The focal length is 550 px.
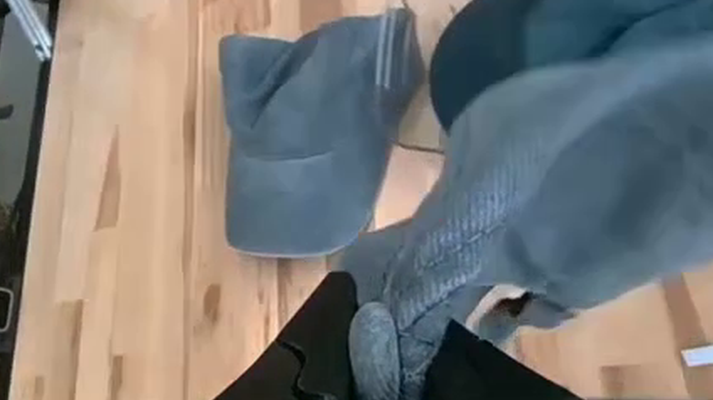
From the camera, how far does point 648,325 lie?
34.3 cm

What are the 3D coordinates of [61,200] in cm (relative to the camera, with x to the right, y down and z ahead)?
(-32.7, 0.1, 57.8)

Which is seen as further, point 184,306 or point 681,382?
point 184,306

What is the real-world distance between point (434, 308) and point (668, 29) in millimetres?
255

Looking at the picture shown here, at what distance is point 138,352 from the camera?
48.1 centimetres

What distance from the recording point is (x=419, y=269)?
3.46 inches

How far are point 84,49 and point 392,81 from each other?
0.428m

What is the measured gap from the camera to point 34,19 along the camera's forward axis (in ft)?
2.152

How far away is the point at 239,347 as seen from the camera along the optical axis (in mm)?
444

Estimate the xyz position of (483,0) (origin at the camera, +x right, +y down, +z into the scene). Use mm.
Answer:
(84, -133, 368)

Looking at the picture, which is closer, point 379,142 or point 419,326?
point 419,326

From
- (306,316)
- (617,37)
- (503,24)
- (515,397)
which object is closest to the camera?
(515,397)

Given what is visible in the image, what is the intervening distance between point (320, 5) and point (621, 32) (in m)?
0.307

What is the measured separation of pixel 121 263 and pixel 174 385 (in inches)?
5.40

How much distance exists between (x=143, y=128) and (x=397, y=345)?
0.545m

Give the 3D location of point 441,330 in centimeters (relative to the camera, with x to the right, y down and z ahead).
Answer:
(1.2, 1.8, 7.8)

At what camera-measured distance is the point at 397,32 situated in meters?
0.409

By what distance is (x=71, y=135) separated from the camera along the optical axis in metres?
0.603

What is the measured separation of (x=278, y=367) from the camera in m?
0.066

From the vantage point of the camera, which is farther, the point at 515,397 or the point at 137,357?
the point at 137,357

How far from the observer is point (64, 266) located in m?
0.547

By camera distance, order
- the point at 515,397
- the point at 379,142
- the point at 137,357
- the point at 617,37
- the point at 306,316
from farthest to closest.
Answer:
the point at 137,357, the point at 379,142, the point at 617,37, the point at 306,316, the point at 515,397

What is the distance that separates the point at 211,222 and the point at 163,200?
6.5cm
